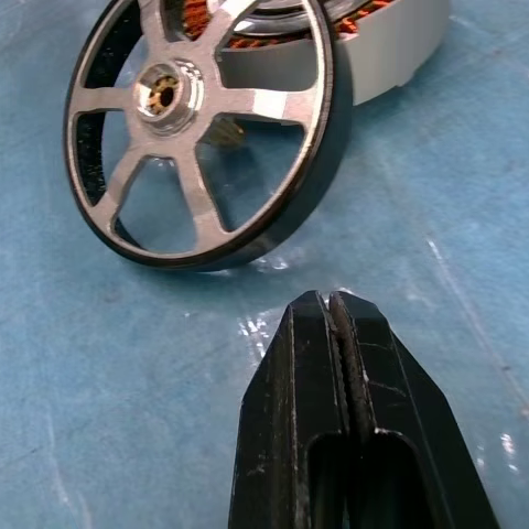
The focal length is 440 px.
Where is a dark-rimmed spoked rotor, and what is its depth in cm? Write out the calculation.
Location: (176, 101)
Endpoints: (208, 24), (208, 269)
Size in the image = 269 − 24 = 245 px
Real size ≈ 6.0 cm
Depth = focal length × real size / size in the image = 440 × 6.0 / 245 = 10.8 cm
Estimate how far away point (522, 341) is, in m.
0.091
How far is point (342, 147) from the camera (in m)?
0.099
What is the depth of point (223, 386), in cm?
10.2
